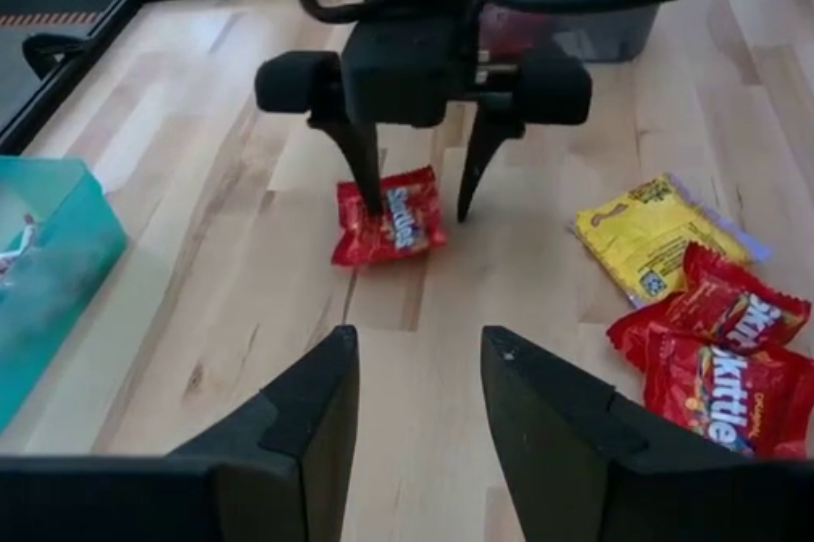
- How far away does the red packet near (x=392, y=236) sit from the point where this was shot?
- about 32.3cm
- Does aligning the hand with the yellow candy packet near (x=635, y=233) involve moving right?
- yep
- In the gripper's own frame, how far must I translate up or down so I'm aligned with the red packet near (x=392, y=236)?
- 4.3cm down
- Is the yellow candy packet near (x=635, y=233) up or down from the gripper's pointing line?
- down
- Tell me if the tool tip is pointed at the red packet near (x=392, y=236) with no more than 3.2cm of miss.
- nope
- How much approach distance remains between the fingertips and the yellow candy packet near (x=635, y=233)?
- about 18.6cm
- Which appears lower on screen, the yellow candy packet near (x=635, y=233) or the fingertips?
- the fingertips
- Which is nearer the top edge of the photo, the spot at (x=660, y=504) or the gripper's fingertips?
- the gripper's fingertips
